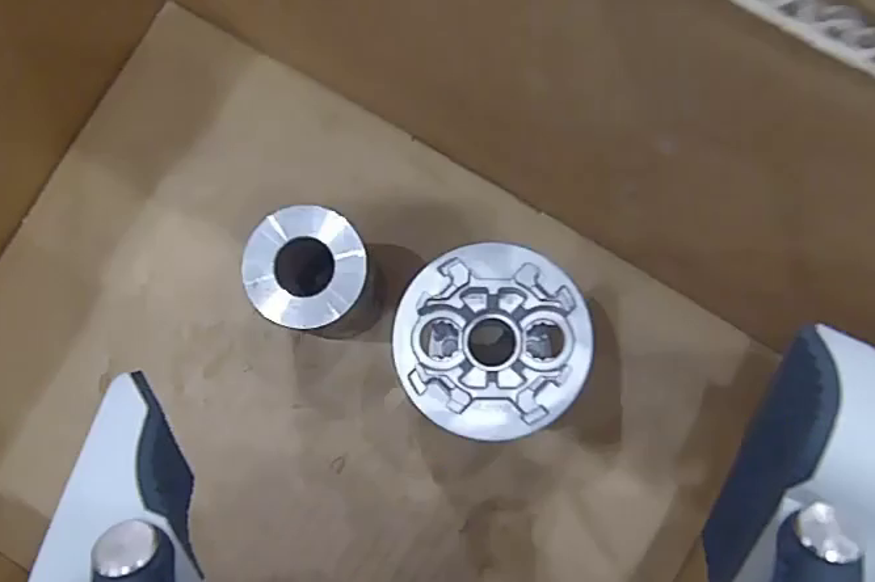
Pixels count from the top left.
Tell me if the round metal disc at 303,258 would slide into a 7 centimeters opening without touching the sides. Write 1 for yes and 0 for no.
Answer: 1
